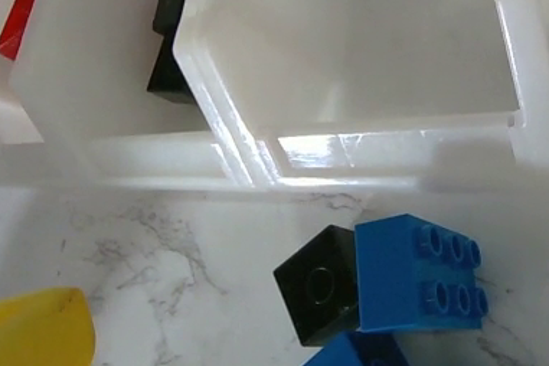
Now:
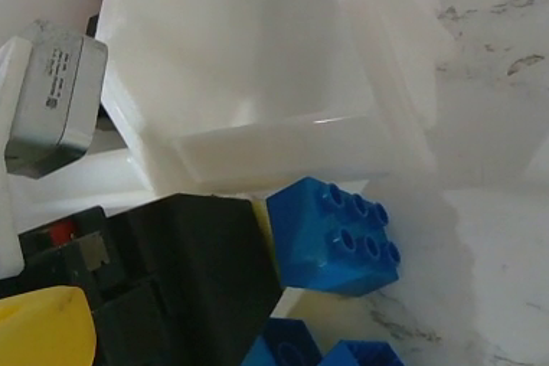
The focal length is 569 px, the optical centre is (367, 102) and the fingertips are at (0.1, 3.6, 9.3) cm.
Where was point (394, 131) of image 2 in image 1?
[538, 149]
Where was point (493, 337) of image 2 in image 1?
out of view
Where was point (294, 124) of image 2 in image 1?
[412, 129]
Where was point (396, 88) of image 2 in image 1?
out of view
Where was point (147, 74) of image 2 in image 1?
[239, 55]
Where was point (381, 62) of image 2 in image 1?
[536, 70]
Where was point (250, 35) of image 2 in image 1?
[342, 14]
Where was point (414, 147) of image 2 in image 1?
out of view
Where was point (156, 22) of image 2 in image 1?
out of view
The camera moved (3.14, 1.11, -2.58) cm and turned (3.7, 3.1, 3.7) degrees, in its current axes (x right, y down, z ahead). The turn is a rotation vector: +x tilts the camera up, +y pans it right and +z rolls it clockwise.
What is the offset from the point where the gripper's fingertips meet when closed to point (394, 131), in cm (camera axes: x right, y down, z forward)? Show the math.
Match in image 1: (538, 149)
Lens distortion: small
Corrected for the turn = (538, 149) rotated by (-3.7, -3.1, -3.7) degrees = (510, 175)
Shift in x = 510 - 394 = 116 px
Pixels from centre = 510 - 367 = 143 px
Depth = (focal length * move right - pixels from centre * move ahead) / shift = (569 * 3.14 - 143 * (-2.58)) / 116 = (1786.66 - (-368.94)) / 116 = 2155.6 / 116 = 18.6 cm
Right of the camera = (x - centre x) * depth / focal length = (394 - 367) * 18.6 / 569 = 0.9 cm
Down from the camera = (y - centre y) * depth / focal length = (131 - 102) * 18.6 / 569 = 0.9 cm
Offset = (right, down, depth) - fingertips = (0.9, 0.9, 18.6) - (0.1, 3.6, 9.3) = (0.8, -2.7, 9.3) cm
Between the fingers? no
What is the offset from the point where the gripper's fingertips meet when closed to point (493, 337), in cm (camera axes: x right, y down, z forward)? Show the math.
Match in image 1: out of view, so can't triangulate
Depth ≈ 18.8 cm
Right of the camera = (x - centre x) * depth / focal length = (493 - 367) * 18.8 / 569 = 4.2 cm
Down from the camera = (y - centre y) * depth / focal length = (337 - 102) * 18.8 / 569 = 7.8 cm
Offset = (right, down, depth) - fingertips = (4.2, 7.8, 18.8) - (0.1, 3.6, 9.3) = (4.1, 4.2, 9.5) cm
Between the fingers? no
